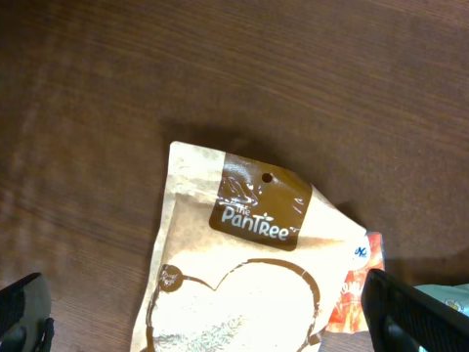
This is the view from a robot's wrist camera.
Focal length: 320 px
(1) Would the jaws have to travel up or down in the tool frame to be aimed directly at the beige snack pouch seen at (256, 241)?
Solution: down
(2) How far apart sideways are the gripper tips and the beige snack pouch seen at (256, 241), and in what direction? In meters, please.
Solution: right: 0.038
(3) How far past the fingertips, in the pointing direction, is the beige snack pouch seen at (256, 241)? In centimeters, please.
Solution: 12.8
